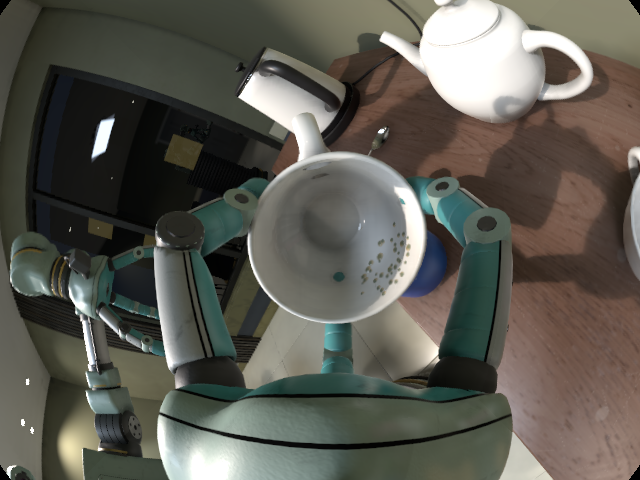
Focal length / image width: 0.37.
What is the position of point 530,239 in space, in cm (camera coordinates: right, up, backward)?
(19.2, 0.0, -15.5)

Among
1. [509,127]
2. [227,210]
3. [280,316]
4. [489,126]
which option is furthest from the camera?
[280,316]

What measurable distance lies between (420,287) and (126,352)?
2600 mm

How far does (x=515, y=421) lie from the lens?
0.11 m

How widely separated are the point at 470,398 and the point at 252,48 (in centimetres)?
120.7

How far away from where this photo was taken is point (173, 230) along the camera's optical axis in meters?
0.07

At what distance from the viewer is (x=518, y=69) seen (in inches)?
4.22

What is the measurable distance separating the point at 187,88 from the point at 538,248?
145.7 centimetres

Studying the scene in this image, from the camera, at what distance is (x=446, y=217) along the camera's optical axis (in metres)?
0.09

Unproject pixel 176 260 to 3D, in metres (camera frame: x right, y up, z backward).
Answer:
(-0.043, -0.006, -0.061)

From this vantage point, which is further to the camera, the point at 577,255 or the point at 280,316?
the point at 280,316

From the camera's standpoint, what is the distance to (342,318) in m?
0.12

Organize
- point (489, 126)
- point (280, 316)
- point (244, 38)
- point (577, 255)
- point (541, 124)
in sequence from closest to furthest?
point (577, 255) → point (541, 124) → point (489, 126) → point (244, 38) → point (280, 316)

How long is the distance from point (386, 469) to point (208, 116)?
1.45m

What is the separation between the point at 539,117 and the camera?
150mm

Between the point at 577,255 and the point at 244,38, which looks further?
the point at 244,38

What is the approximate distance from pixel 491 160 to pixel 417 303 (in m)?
0.18

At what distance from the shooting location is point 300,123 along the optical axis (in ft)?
0.32

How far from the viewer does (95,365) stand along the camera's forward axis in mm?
293

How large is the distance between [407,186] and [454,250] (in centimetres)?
15.9

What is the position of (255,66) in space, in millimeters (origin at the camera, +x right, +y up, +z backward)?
(-111, 299, -319)

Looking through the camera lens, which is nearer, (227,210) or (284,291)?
(227,210)

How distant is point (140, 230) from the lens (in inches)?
48.29
